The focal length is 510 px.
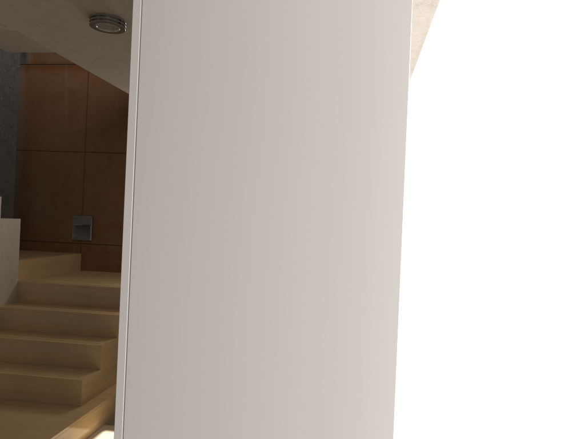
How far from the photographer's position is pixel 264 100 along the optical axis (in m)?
1.07

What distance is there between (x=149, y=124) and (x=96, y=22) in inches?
67.5

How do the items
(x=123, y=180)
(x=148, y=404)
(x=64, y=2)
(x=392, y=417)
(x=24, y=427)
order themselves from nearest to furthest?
(x=392, y=417) < (x=148, y=404) < (x=64, y=2) < (x=24, y=427) < (x=123, y=180)

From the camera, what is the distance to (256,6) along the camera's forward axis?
3.53 feet

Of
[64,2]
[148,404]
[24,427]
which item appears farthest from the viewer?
[24,427]

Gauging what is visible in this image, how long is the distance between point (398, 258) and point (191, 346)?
48cm

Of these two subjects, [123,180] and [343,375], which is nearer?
[343,375]

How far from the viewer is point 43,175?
17.8 ft

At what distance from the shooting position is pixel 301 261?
1059 millimetres

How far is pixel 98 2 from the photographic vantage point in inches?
92.3

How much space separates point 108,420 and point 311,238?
3.31 m

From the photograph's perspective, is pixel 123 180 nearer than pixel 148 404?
No

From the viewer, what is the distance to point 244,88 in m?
1.08

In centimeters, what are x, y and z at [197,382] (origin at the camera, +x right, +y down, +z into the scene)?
(-20, 35, 109)

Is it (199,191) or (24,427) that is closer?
(199,191)

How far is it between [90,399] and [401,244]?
131 inches

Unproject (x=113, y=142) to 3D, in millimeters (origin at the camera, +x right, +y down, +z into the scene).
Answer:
(-1888, -816, 5341)

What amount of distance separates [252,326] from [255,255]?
0.15 metres

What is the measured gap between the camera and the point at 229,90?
1.08 m

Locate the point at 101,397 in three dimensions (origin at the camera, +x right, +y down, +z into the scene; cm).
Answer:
(-139, 130, 369)

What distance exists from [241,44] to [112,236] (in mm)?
4649

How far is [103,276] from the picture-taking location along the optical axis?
4.97 m

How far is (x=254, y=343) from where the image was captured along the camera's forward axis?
1.07 m
